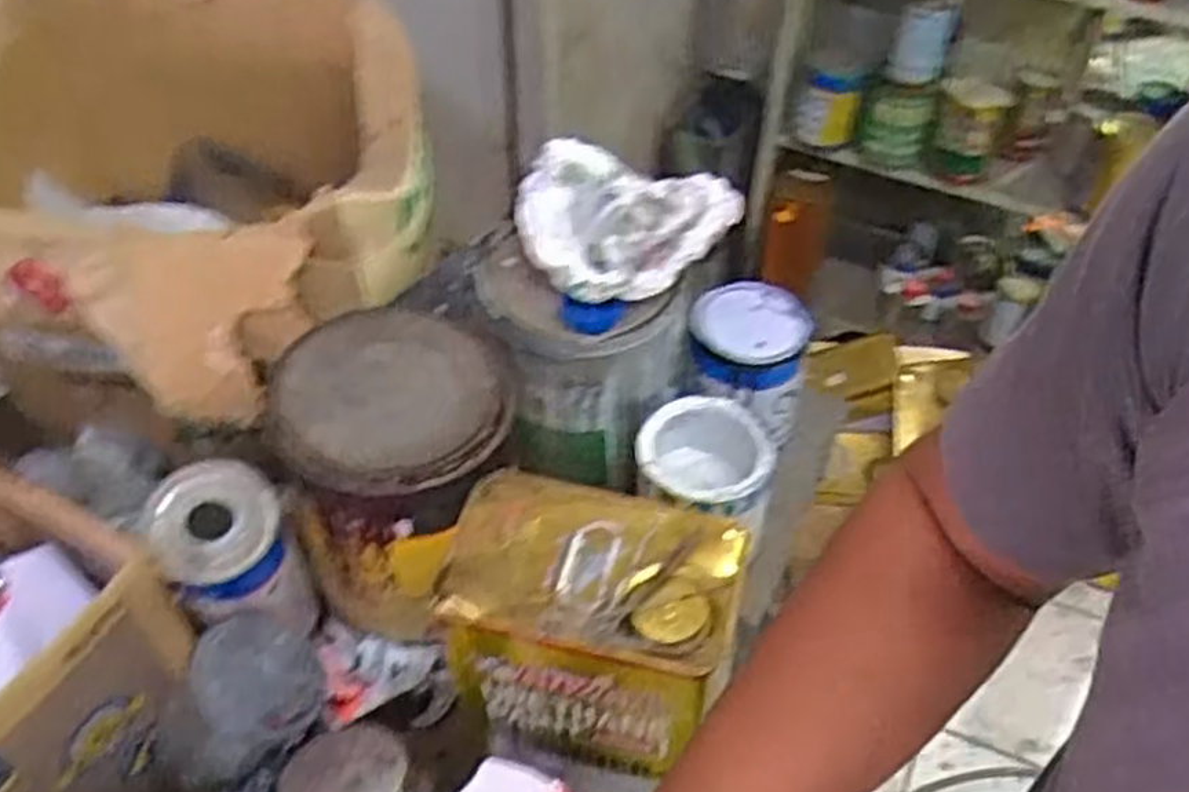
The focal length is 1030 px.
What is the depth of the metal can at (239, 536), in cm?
68.5
